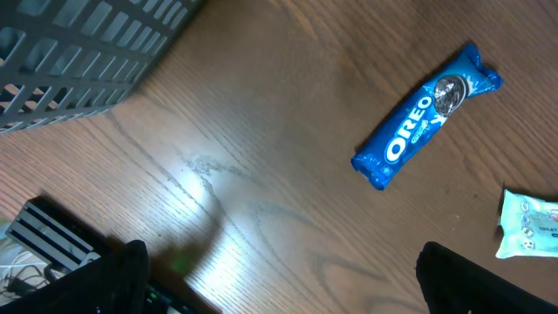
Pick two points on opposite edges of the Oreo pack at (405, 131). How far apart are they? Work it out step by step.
Actual span ≈ 18.9 cm
Edge pixels: (360, 171), (483, 64)
Span in pixels = √((483 - 360)² + (171 - 64)²) = 163 px
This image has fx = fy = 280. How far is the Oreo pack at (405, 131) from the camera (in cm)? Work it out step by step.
Distance = focal length · actual span / span in pixels = 280 · 18.9 / 163 = 32.5 cm
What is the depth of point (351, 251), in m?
0.39
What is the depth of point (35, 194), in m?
0.38
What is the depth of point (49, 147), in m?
0.37
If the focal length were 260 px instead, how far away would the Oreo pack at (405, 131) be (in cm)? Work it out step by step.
Distance = focal length · actual span / span in pixels = 260 · 18.9 / 163 = 30.1 cm
